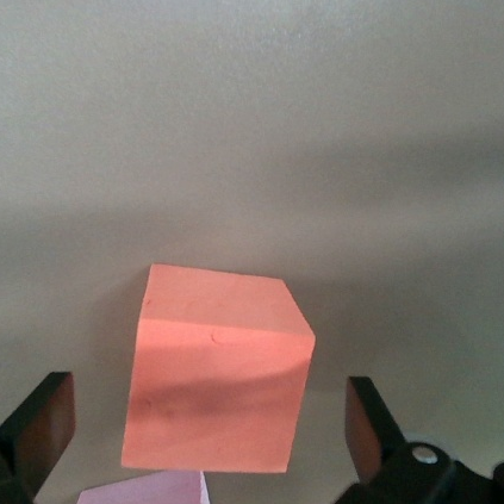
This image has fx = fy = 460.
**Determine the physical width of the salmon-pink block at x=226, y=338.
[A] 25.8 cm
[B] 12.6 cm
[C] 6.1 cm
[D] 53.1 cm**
C

